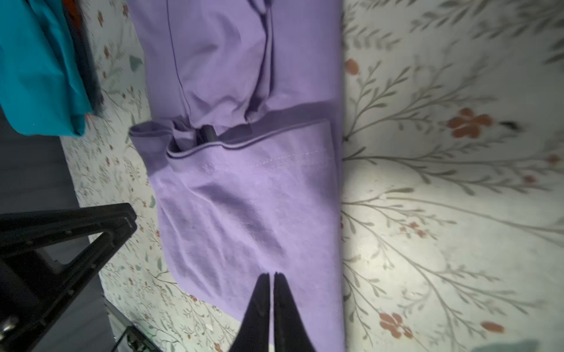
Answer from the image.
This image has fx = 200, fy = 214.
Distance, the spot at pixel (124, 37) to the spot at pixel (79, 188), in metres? around 0.449 metres
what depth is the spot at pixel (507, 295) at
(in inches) around 3.9 inches
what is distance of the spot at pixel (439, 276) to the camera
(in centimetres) around 11.5 centimetres
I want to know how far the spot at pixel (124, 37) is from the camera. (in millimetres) around 247 millimetres
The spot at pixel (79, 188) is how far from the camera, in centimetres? around 50.5 centimetres
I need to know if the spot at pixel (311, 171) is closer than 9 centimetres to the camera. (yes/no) no
